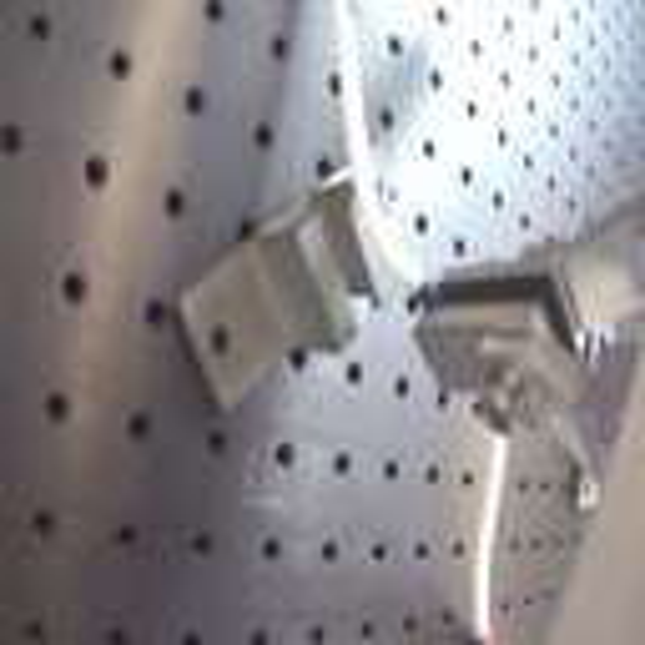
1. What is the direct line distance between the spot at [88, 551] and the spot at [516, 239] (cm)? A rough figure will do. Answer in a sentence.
From the spot at [88, 551] to the spot at [516, 239] it is 22 cm.
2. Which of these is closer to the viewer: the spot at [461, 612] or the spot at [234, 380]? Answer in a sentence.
Looking at the spot at [461, 612] and the spot at [234, 380], the camera sits closer to the spot at [234, 380].
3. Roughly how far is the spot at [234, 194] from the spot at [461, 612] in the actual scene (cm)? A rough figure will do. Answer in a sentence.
The straight-line distance between the spot at [234, 194] and the spot at [461, 612] is 18 cm.
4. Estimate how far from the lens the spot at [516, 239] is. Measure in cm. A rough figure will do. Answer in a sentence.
The camera is separated from the spot at [516, 239] by 25 cm.
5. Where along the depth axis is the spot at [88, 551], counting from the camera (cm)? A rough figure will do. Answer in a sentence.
Seen from the camera, the spot at [88, 551] lies at a depth of 13 cm.
